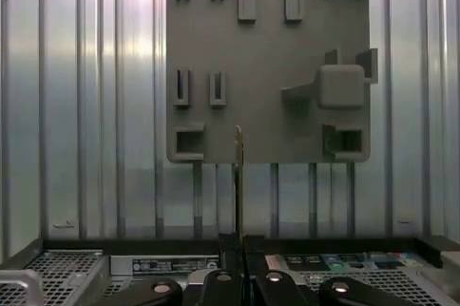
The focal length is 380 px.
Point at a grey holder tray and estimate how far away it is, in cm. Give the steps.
Location: (270, 58)
Edge pixels: (167, 57), (376, 55)
Apparent size = √((376 - 167)² + (57 - 55)²) = 209 px
True size ≈ 20.1 cm
Distance from the camera = focal length · true size / apparent size = 380 · 20.1 / 209 = 36.5 cm
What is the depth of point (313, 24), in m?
0.38
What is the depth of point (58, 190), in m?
0.39
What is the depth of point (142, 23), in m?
0.39
